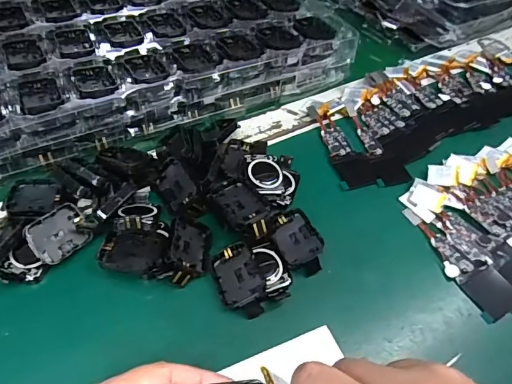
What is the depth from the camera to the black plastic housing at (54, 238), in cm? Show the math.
Edge pixels: (30, 248), (84, 216)
True size across the view ≈ 4.4 cm
Size in the image = √((84 - 30)² + (248 - 216)²) = 63 px
Focal length ≈ 410 px
Depth = focal length · true size / size in the image = 410 · 4.4 / 63 = 28.6 cm
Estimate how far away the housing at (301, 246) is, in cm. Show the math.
Edge pixels: (278, 215), (317, 273)
True size across the view ≈ 5.2 cm
Size in the image = √((317 - 278)² + (273 - 215)²) = 70 px
Depth = focal length · true size / size in the image = 410 · 5.2 / 70 = 30.5 cm
